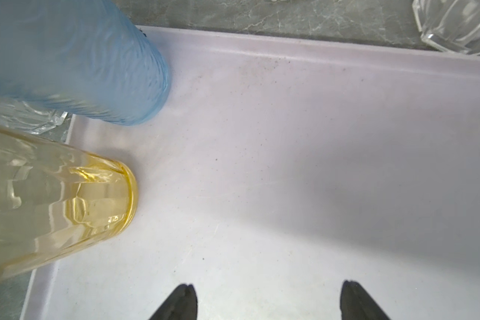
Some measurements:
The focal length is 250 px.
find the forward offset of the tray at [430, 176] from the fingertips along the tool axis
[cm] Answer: 7.4 centimeters more.
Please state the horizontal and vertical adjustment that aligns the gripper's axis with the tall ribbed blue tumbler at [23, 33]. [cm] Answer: Move 10.0 centimeters to the left and 8.3 centimeters up.
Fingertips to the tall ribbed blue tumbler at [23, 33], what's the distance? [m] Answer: About 0.138 meters.
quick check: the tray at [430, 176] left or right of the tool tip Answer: I'm going with right.
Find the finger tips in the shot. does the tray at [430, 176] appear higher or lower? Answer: In the shot, the tray at [430, 176] appears higher than the finger tips.
